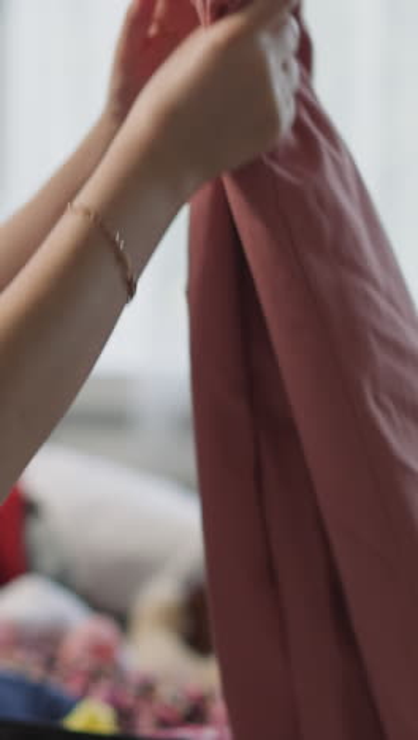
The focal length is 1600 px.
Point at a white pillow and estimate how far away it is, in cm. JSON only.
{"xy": [108, 527], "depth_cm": 195.1}
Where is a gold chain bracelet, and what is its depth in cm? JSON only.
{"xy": [111, 241], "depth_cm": 92.3}
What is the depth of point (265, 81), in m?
0.93
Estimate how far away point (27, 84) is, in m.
2.17
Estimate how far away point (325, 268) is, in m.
0.98
